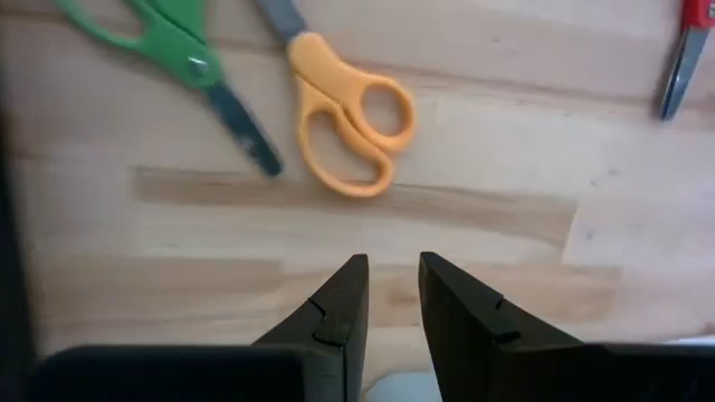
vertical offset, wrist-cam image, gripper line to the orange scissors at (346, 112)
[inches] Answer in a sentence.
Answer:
On the wrist cam picture, the orange scissors at (346, 112) is away from where the fingers aim, vertically, by 1.5 inches up.
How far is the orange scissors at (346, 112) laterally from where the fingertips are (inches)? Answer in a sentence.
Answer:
Measured sideways from the fingers, the position of the orange scissors at (346, 112) is 0.7 inches left.
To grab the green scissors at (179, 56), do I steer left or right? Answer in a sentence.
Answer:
Aligning the TCP with the green scissors at (179, 56) requires a shift to the left.
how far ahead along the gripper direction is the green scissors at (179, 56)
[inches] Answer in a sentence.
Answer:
Looking down the gripper's axis, the fingertips are behind the green scissors at (179, 56) by 2.2 inches.
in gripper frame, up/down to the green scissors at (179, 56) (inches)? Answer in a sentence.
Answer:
Seen from the wrist camera, the green scissors at (179, 56) sits off the gripper axis vertically, at 2.4 inches up.
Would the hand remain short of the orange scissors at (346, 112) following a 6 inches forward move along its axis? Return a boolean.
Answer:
false
